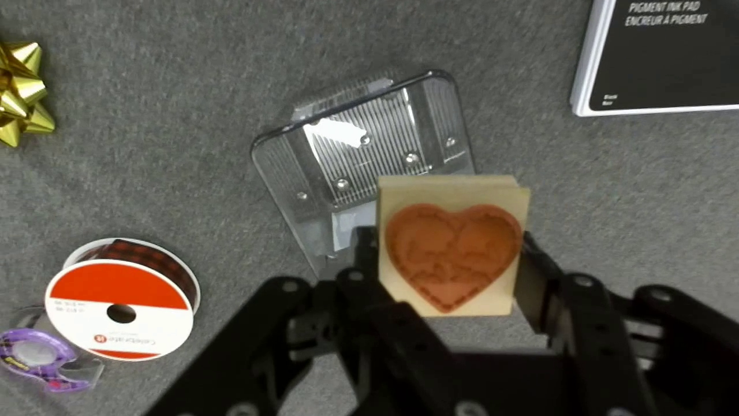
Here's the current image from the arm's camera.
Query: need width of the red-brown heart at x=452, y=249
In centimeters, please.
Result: Approximately 4 cm.
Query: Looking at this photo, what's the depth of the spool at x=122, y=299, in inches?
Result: Approximately 12 in.
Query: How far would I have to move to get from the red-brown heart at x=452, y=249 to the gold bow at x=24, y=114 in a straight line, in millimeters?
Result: Approximately 250 mm.
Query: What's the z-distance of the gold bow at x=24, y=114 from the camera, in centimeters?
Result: Approximately 24 cm.
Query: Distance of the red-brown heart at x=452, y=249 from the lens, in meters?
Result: Approximately 0.14 m.
